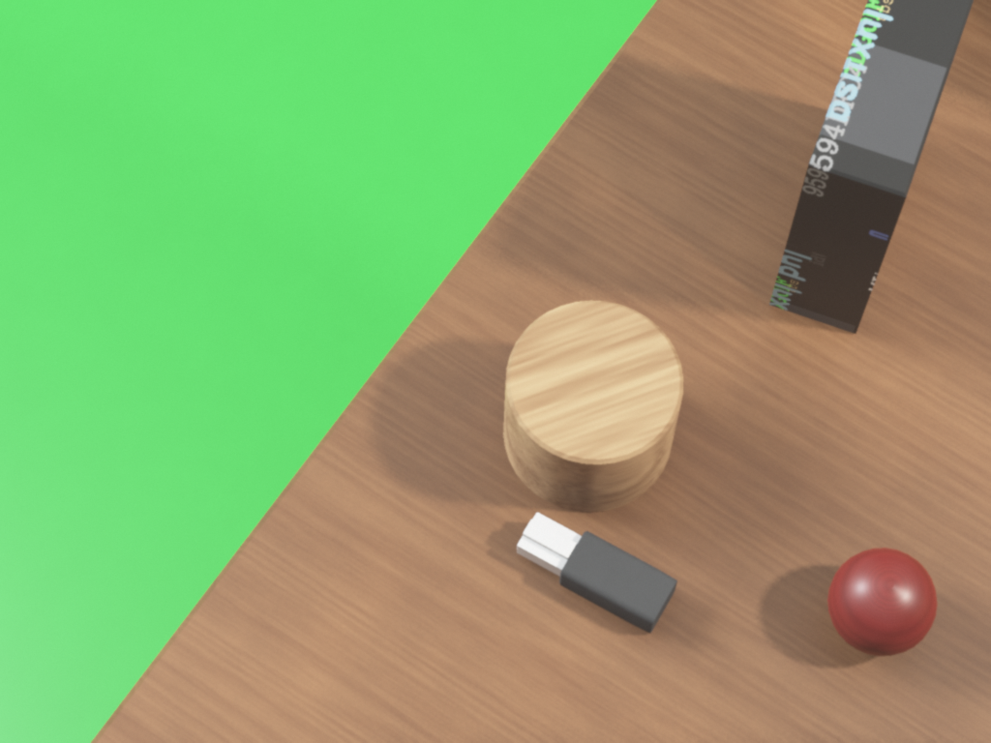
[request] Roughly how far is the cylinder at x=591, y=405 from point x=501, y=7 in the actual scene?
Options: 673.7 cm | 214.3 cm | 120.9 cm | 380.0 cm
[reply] 120.9 cm
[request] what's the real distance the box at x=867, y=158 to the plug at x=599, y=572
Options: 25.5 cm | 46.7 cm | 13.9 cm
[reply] 13.9 cm
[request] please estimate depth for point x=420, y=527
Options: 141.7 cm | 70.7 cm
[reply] 70.7 cm
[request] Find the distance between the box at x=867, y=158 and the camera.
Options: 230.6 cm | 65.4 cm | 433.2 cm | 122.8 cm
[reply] 65.4 cm
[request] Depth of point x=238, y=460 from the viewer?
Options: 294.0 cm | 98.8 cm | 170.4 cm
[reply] 170.4 cm
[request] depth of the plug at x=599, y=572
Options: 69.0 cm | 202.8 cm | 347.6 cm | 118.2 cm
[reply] 69.0 cm
